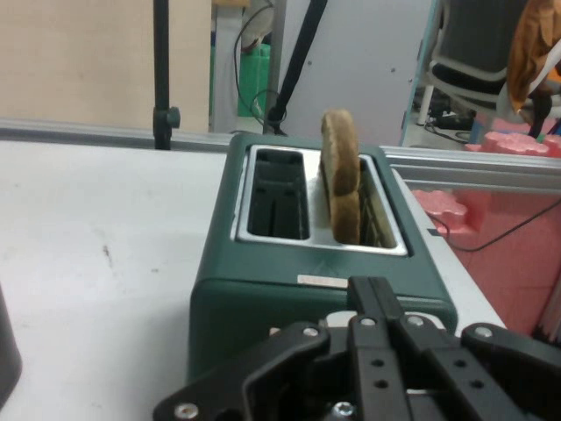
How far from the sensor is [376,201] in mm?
320

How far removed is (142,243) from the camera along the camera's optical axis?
51.8 cm

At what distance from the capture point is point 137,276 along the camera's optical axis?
468 mm

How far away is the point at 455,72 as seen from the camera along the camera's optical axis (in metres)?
1.664

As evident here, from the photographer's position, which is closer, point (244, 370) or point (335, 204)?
point (244, 370)

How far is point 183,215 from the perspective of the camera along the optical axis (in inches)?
22.62

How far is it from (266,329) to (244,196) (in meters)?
0.094

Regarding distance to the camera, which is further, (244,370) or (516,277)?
(516,277)

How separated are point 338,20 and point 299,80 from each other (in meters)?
0.133

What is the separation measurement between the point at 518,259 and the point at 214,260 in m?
1.028

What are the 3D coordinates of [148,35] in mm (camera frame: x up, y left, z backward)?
(297, 225, -908)

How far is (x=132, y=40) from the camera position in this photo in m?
0.908

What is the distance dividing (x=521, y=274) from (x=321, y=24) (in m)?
0.670

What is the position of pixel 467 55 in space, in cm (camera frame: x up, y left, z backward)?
(46.1, -55.7, -159.9)

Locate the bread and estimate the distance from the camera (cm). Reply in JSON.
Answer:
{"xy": [341, 175], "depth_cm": 27.4}

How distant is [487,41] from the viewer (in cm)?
151.4

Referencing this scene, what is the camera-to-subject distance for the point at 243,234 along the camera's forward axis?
263 millimetres

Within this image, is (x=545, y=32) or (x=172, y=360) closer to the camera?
(x=172, y=360)

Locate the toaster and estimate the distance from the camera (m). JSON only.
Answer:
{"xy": [264, 299], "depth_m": 0.226}
